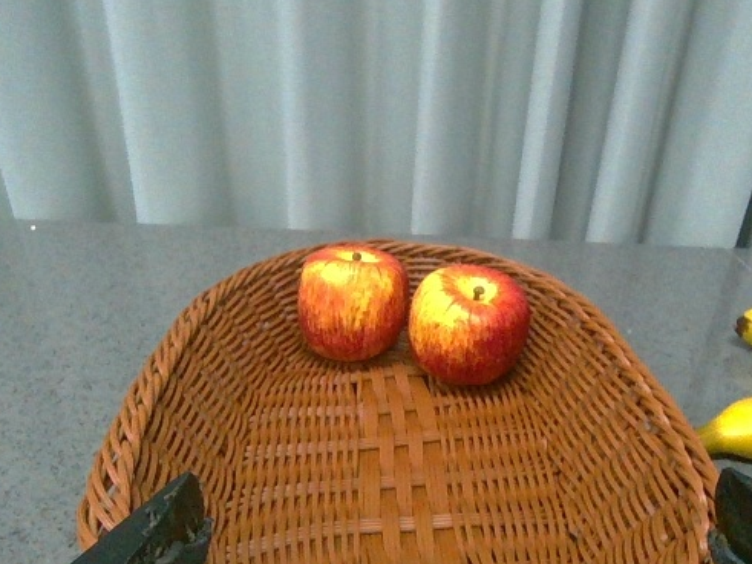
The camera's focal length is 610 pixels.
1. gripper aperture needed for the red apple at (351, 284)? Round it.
Around 7 cm
